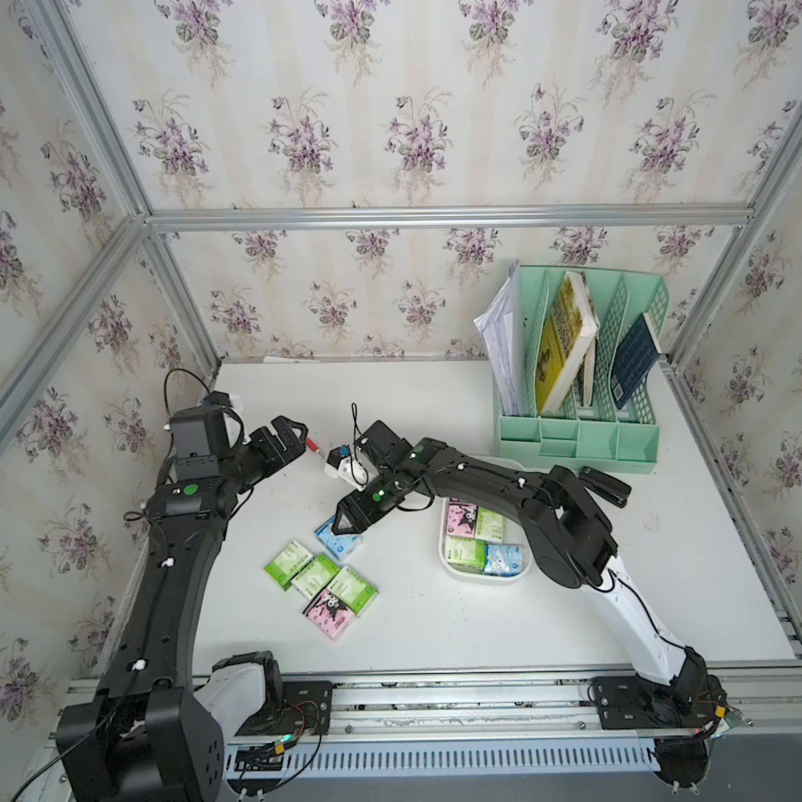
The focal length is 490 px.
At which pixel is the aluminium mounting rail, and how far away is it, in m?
(772, 701), 0.770 m
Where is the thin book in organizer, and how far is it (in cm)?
(589, 373), 105.3 cm
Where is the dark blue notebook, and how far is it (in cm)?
(629, 367), 108.7 cm
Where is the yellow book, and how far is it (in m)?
(559, 370), 0.996 m
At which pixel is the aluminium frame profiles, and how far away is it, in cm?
(764, 553), 96.3 cm
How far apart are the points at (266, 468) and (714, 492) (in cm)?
87.5
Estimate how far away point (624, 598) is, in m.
0.61
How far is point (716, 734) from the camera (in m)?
0.71
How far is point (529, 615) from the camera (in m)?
0.85
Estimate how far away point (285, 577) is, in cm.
85.5
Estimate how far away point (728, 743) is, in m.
0.72
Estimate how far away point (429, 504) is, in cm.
79.6
